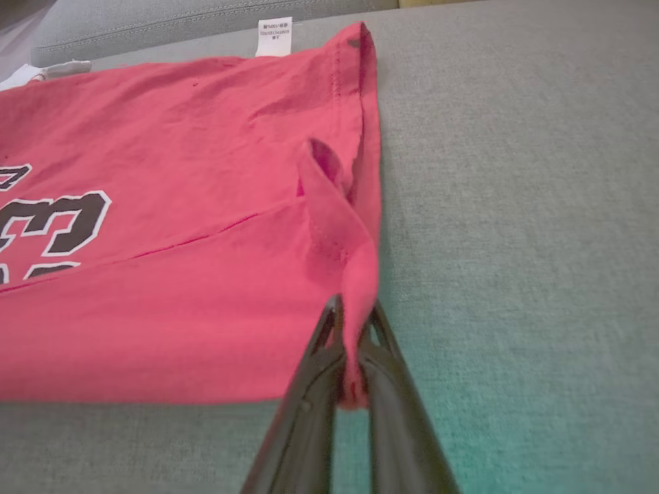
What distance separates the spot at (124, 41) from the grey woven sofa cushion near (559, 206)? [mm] around 588 mm
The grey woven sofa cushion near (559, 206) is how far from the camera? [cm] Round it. around 15 cm
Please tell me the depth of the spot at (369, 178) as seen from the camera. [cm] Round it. around 17 cm
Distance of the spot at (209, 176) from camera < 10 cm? no
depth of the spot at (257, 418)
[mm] around 133 mm
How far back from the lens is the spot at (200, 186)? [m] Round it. around 0.18 m
